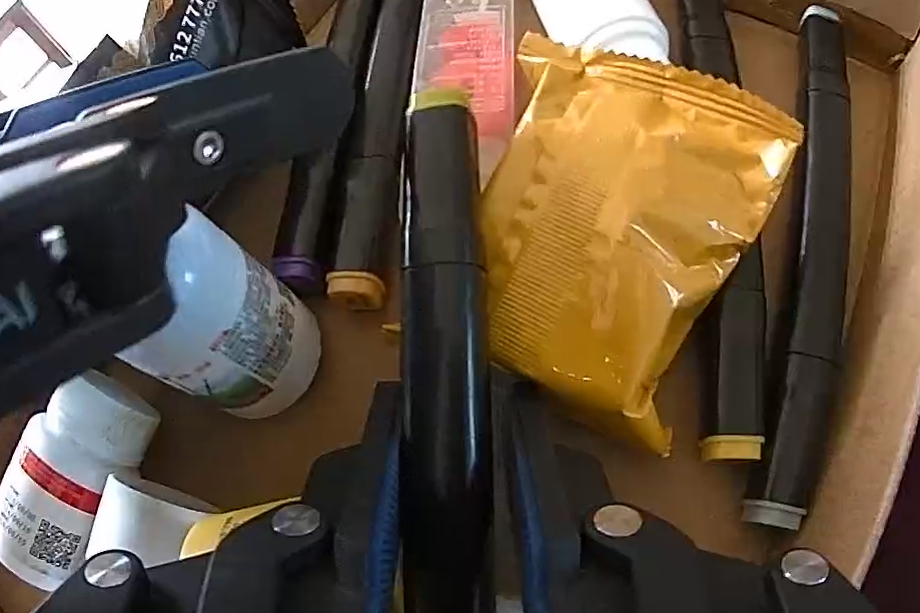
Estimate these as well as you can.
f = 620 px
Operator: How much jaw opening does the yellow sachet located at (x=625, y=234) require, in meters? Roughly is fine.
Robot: around 0.05 m
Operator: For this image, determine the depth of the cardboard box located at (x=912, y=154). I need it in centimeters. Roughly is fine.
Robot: around 12 cm
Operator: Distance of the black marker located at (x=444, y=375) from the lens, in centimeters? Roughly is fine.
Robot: around 10 cm
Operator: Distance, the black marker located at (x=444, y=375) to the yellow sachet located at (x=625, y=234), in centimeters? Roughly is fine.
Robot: around 4 cm
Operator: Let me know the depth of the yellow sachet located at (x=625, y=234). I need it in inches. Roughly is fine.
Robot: around 4 in
